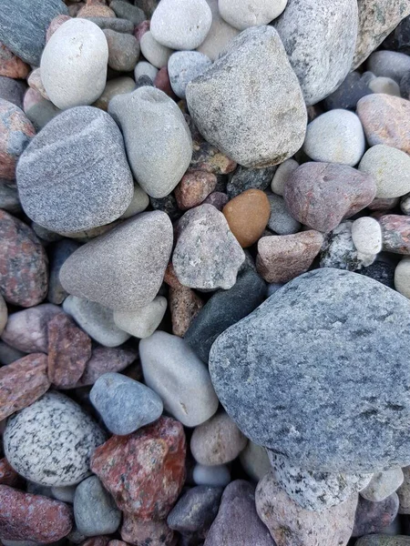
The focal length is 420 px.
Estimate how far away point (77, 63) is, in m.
0.26
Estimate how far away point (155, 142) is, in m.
0.26
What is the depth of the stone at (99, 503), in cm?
29.7
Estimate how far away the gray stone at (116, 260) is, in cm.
27.4
